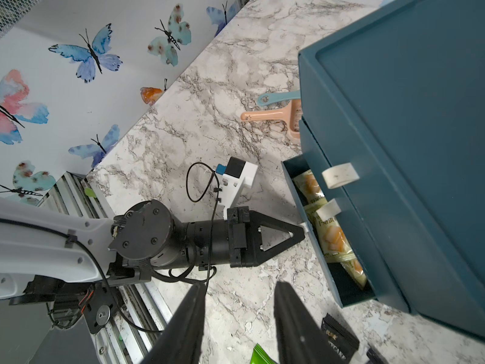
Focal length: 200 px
Q: How far ahead along the tool axis is the lowest drawer at x=358, y=299 from the TCP (millimetres)?
A: 89 millimetres
Q: Do I correct left or right to get aligned with the lowest drawer at x=358, y=299?
A: Right
